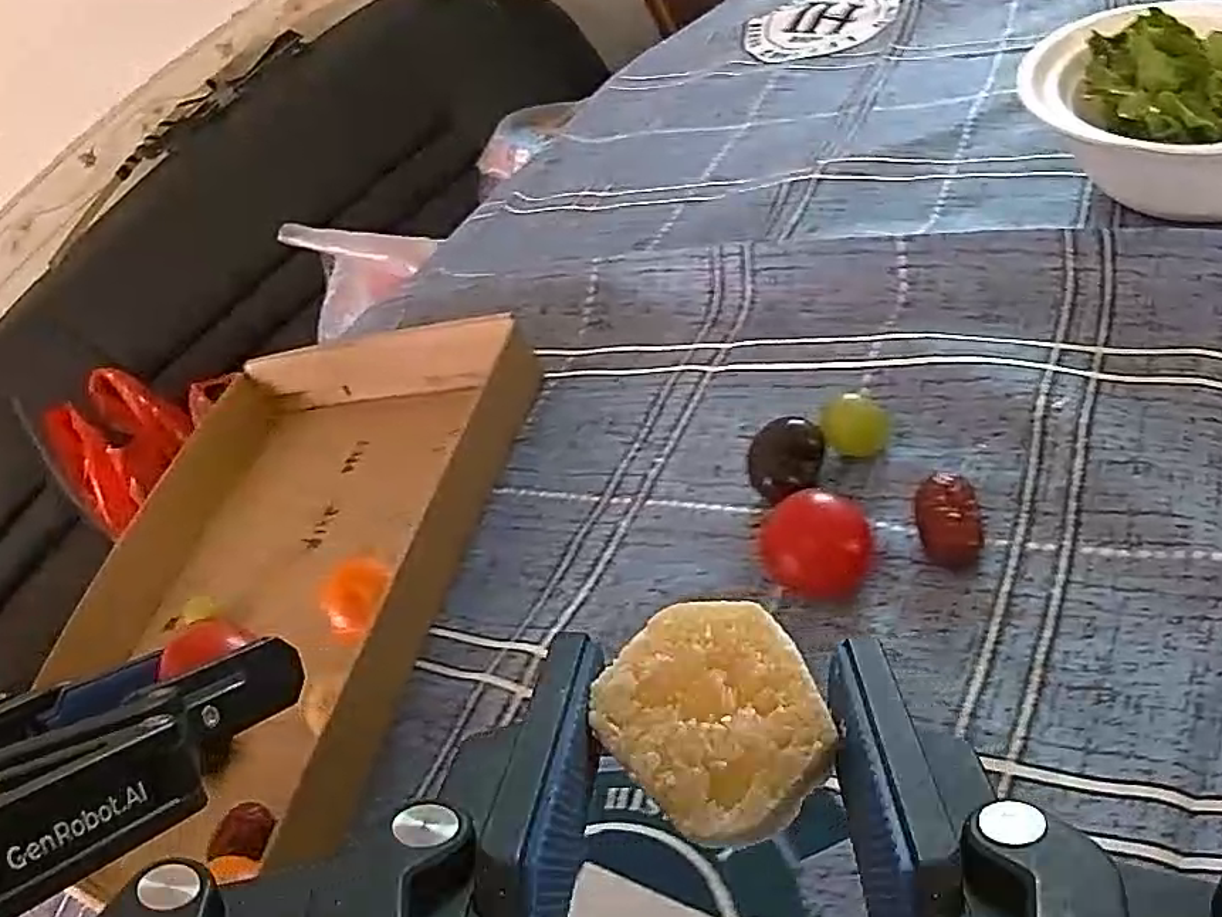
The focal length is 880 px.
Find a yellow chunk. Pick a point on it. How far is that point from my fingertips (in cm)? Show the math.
Where the fingertips would meet: pixel (717, 675), depth ≈ 12.9 cm
Yellow chunk: pixel (714, 710), depth ≈ 10.4 cm
Ahead = object depth - fingertip depth = 10.4 - 12.9 = -2.5 cm
Right of the fingertips ≈ -0.1 cm
Down from the fingertips ≈ -0.2 cm
Straight-line distance = sqrt(ahead^2 + right^2 + down^2) = sqrt((-2.5)^2 + (-0.1)^2 + (-0.2)^2) = 2.5 cm
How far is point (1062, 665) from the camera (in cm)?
21.6
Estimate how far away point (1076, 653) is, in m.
0.216
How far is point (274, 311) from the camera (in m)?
1.140
